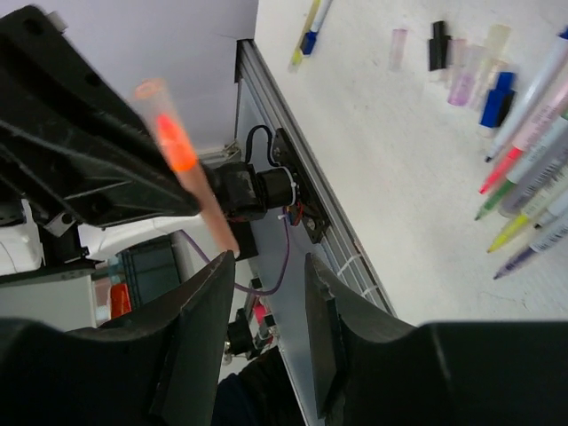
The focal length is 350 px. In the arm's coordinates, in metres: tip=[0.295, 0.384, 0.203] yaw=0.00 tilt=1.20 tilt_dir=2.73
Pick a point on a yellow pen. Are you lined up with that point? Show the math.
Yellow pen: pixel (527, 217)
Spot straight below the gripper: (541, 193)
Error right in the picture ≈ -0.004 m
Error up in the picture ≈ -0.019 m
Picture right, in the arm's axes = (cos(yaw), sin(yaw)) = (cos(0.00), sin(0.00)) = (1.000, 0.000)
Picture up, in the arm's axes = (-sin(yaw), cos(yaw)) = (0.000, 1.000)
Move = error right × picture right + error up × picture up = -0.004 × (1.000, 0.000) + (-0.019) × (0.000, 1.000) = (-0.004, -0.019) m
Goal = tip + move = (0.295, 0.384) + (-0.004, -0.019) = (0.291, 0.365) m
Distance to move = √((-0.004)² + (-0.019)²) = 0.019 m
Lined up (within 0.02 m)? 0.019 < 0.02, so yes
